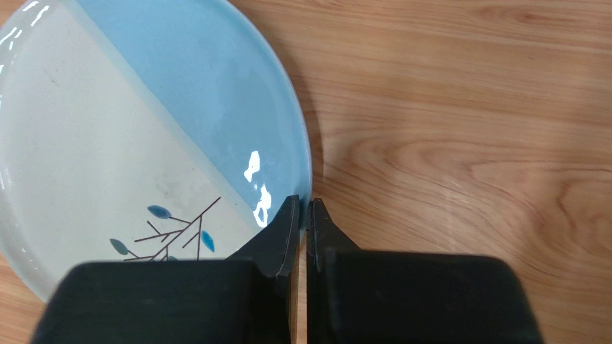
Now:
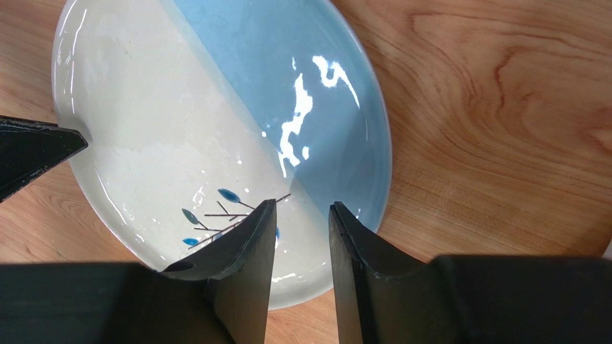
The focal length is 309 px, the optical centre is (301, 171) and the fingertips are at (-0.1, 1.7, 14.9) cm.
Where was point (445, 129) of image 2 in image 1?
[525, 257]
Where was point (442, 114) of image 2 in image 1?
[518, 244]
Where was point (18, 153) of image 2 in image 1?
out of view
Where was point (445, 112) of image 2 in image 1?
[521, 242]
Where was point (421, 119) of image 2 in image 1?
[501, 250]
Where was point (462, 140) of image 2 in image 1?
[544, 265]
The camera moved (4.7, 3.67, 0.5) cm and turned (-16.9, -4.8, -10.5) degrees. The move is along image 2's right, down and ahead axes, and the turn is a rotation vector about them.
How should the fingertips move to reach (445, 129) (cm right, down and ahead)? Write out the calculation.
Match in image 1: (525, 257)
Lens distortion: small
With the camera's turn undone = (525, 257) rotated by (16.9, 4.8, 10.5) degrees = (541, 208)
Parallax in x = 541 - 445 = 96 px
Pixels from centre = 541 - 301 = 240 px
Depth = (focal length * move right - pixels from centre * move ahead) / parallax = (309 * 4.7 - 240 * 0.5) / 96 = (1452.3 - 120) / 96 = 1332.3 / 96 = 13.9 cm
Right of the camera = (x - centre x) * depth / focal length = (445 - 301) * 13.9 / 309 = 6.5 cm
Down from the camera = (y - centre y) * depth / focal length = (129 - 171) * 13.9 / 309 = -1.9 cm
From the fingertips = (right, down, depth) - fingertips = (6.5, -1.9, 13.9) - (-0.1, 1.7, 14.9) = (6.6, -3.6, -1.0) cm
Between the fingers? no
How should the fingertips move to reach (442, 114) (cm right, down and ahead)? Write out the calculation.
Match in image 1: (518, 244)
Lens distortion: small
With the camera's turn undone = (518, 244) rotated by (16.9, 4.8, 10.5) degrees = (539, 195)
Parallax in x = 539 - 442 = 97 px
Pixels from centre = 539 - 301 = 238 px
Depth = (focal length * move right - pixels from centre * move ahead) / parallax = (309 * 4.7 - 238 * 0.5) / 97 = (1452.3 - 119) / 97 = 1333.3 / 97 = 13.7 cm
Right of the camera = (x - centre x) * depth / focal length = (442 - 301) * 13.7 / 309 = 6.3 cm
Down from the camera = (y - centre y) * depth / focal length = (114 - 171) * 13.7 / 309 = -2.5 cm
From the fingertips = (right, down, depth) - fingertips = (6.3, -2.5, 13.7) - (-0.1, 1.7, 14.9) = (6.4, -4.2, -1.2) cm
Between the fingers? no
